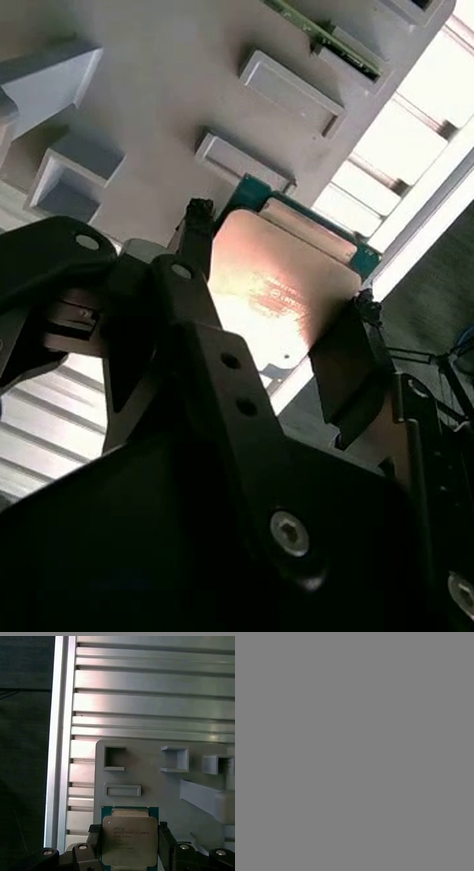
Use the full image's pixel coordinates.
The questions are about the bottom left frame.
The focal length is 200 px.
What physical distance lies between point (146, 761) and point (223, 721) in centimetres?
15.0

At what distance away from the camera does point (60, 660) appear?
330 mm

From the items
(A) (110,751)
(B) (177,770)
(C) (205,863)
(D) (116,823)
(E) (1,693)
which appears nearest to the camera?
(C) (205,863)

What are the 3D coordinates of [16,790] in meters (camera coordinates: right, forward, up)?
(-0.611, 1.169, -0.221)

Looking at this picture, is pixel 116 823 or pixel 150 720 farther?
pixel 150 720

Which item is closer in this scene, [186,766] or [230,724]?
[186,766]

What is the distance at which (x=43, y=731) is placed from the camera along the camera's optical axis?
1.188m

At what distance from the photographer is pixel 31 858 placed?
9.6 centimetres

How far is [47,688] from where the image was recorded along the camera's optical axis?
3.931ft

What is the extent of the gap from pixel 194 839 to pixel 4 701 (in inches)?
51.27

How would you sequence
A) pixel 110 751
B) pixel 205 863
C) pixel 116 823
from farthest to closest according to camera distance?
pixel 110 751
pixel 116 823
pixel 205 863

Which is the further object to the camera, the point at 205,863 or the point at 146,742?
the point at 146,742

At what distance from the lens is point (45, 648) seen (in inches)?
47.67

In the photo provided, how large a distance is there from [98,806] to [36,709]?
1.056 m

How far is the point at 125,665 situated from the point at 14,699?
3.614 ft

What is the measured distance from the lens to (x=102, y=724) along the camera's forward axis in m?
0.331

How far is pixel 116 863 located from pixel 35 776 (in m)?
1.143

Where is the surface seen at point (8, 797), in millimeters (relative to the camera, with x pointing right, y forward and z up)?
(-661, 1166, -266)

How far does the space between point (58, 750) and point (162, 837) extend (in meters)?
0.243

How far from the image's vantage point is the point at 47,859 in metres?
0.097

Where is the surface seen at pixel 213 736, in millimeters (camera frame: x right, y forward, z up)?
(163, 328, 30)

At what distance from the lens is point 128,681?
0.332 metres

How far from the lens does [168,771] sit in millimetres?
281
